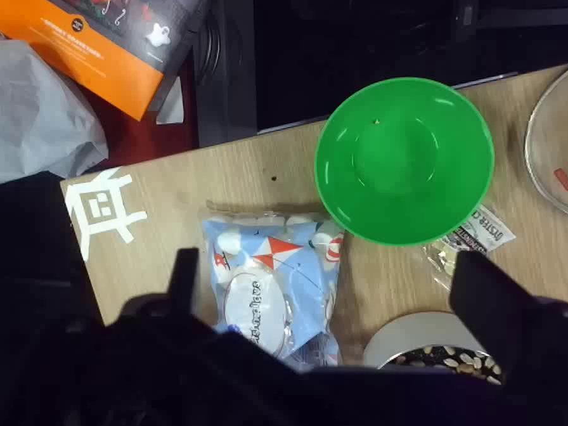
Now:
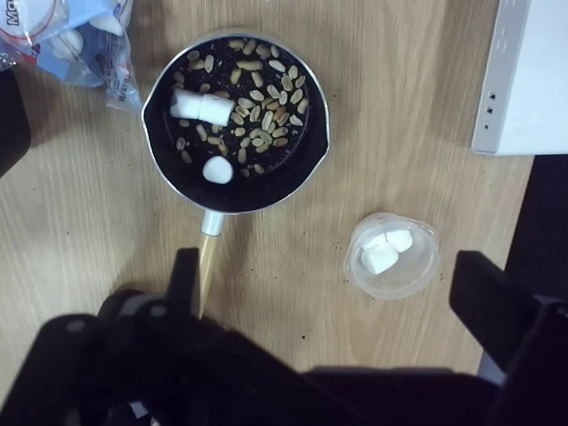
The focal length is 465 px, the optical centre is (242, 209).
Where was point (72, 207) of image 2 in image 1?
out of view
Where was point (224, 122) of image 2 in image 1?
hidden
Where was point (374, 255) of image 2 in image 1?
out of view
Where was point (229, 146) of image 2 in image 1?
hidden
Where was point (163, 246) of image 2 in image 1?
out of view
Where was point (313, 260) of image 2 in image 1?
out of view
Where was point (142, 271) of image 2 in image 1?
out of view
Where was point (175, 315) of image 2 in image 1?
on the gripper
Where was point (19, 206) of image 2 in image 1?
out of view
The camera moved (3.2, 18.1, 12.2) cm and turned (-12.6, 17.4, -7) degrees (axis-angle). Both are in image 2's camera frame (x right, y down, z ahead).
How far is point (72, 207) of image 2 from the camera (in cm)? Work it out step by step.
Same point in image 1: out of view, so can't triangulate
Depth: about 53.5 cm
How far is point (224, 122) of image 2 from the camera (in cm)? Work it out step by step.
Same point in image 1: hidden, so can't triangulate
Depth: about 46.0 cm
